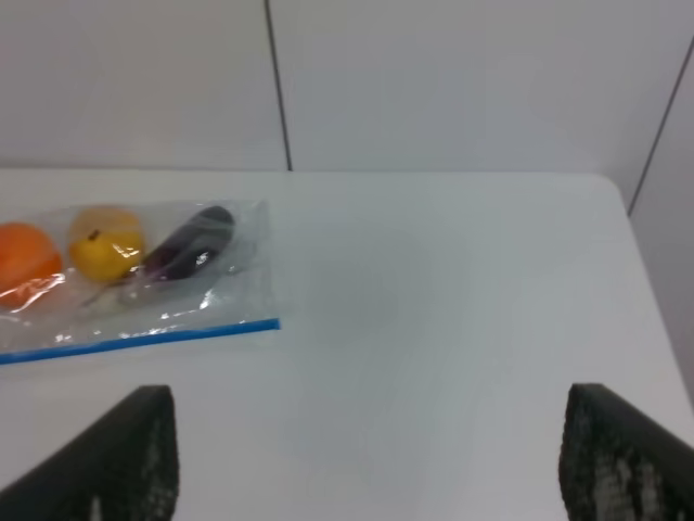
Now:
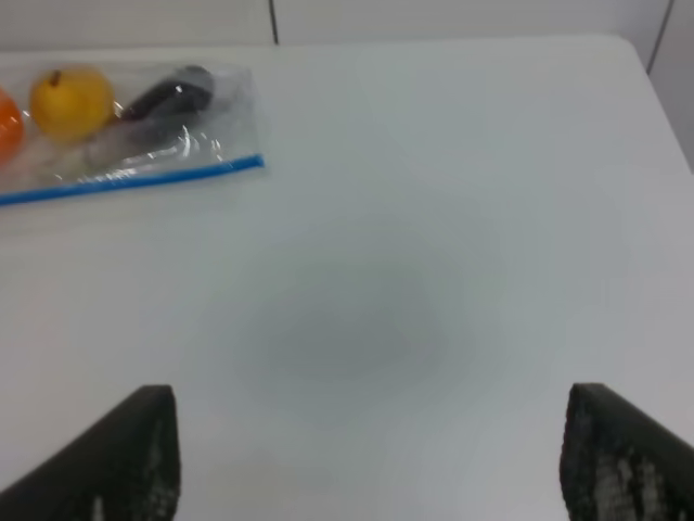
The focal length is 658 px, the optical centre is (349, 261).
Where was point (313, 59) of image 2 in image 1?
[325, 192]
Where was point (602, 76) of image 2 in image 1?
[588, 222]
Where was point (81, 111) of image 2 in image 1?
[117, 259]
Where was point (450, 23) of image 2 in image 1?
[451, 162]
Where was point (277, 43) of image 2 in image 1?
[290, 169]
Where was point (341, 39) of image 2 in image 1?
[351, 172]
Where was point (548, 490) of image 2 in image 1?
out of view
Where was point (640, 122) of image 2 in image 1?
[620, 274]
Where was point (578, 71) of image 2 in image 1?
[566, 215]
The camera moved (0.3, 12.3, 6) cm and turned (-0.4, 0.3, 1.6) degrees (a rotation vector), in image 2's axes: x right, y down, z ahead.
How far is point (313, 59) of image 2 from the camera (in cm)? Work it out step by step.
Same point in image 1: (325, 192)
Lens distortion: small
Without the rotation = (325, 192) rotated by (0.4, -0.3, -1.6) degrees = (320, 188)
Shift in y = 188 - 59 = 129 px
Pixels from centre = 188 - 261 = -73 px
Depth = (focal length * move down - pixels from centre * move ahead) / shift = (658 * 12.3 - (-73) * 6) / 129 = (8093.4 - (-438)) / 129 = 8531.4 / 129 = 66.1 cm
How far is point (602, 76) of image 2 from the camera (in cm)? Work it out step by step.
Same point in image 1: (588, 222)
Lens distortion: small
Without the rotation = (588, 222) rotated by (0.4, -0.3, -1.6) degrees = (583, 211)
Shift in y = 211 - 76 = 135 px
Pixels from centre = 211 - 261 = -50 px
Depth = (focal length * move down - pixels from centre * move ahead) / shift = (658 * 12.3 - (-50) * 6) / 135 = (8093.4 - (-300)) / 135 = 8393.4 / 135 = 62.2 cm
